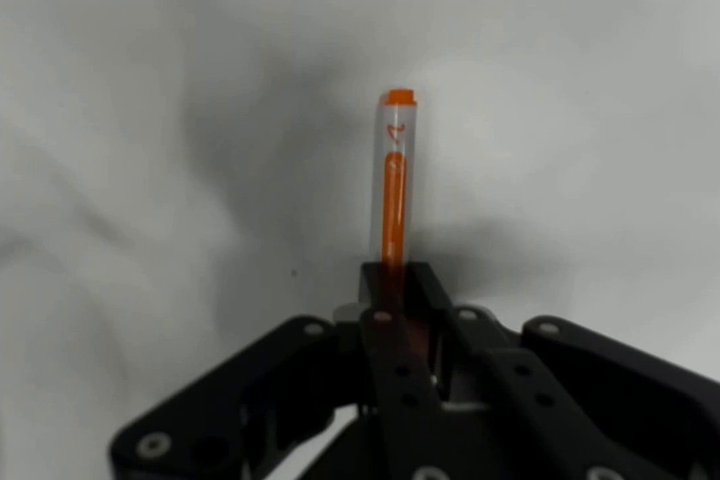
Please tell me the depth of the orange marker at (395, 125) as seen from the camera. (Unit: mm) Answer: 159mm
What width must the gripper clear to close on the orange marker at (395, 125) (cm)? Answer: 1.2cm
